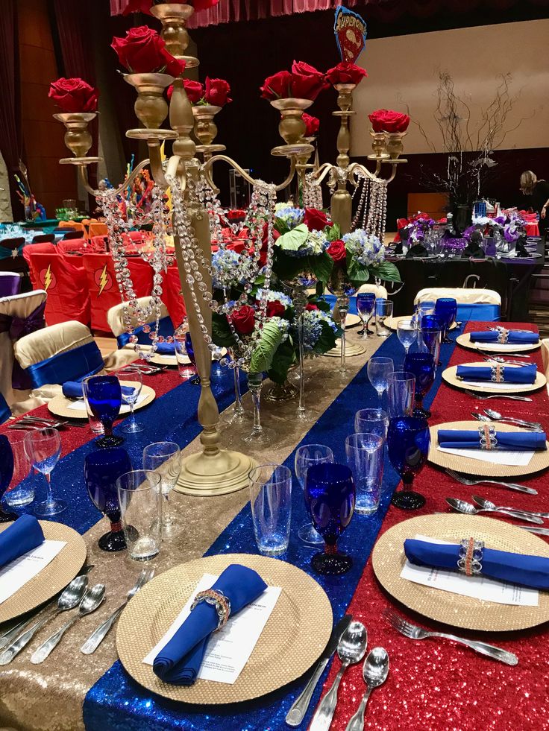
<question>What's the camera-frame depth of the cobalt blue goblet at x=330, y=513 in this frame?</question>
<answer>1.38 m</answer>
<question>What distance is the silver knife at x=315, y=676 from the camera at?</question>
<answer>1.19 m</answer>
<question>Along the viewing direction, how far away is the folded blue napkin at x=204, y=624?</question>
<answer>1.23 m</answer>
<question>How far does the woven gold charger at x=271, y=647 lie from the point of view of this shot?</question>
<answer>1.23 m</answer>
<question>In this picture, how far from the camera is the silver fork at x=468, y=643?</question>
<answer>1.24 m</answer>
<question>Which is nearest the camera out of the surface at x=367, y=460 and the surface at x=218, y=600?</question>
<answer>the surface at x=218, y=600</answer>
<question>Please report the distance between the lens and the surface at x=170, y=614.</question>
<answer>1.30 m</answer>
